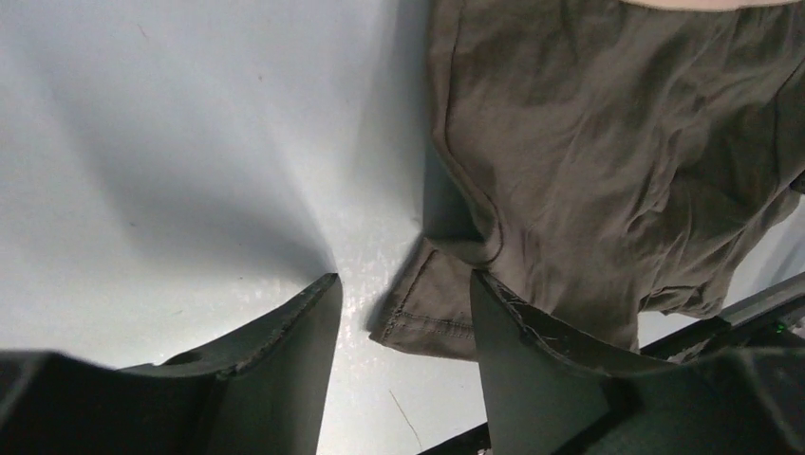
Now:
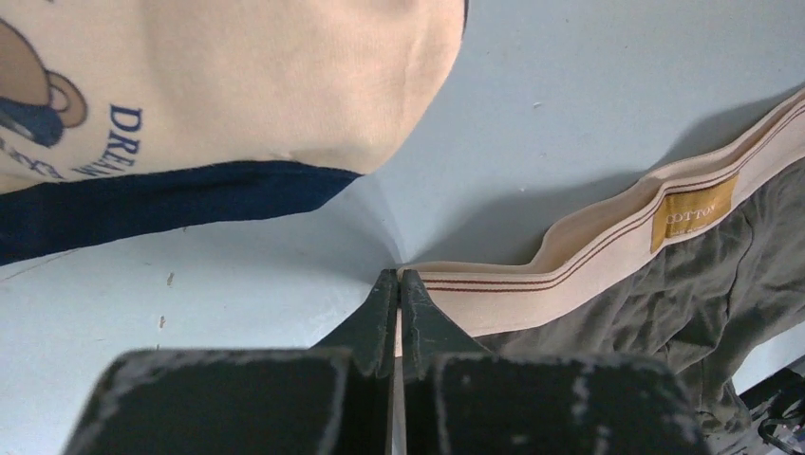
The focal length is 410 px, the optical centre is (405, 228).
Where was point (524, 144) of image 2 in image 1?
out of view
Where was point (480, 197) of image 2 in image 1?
out of view
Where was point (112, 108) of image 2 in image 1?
out of view
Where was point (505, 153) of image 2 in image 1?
out of view
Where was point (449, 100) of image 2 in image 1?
out of view
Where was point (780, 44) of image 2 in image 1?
out of view
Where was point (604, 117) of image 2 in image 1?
out of view
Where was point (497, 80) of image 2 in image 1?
out of view
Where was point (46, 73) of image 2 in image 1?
out of view
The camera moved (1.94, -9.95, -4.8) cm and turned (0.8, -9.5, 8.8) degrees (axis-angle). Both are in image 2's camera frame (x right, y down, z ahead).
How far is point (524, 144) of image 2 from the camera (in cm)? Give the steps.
Match in image 1: out of view, so can't triangulate
Estimated depth ≈ 15.2 cm
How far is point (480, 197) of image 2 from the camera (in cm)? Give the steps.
Match in image 1: out of view, so can't triangulate
Estimated depth ≈ 15.4 cm
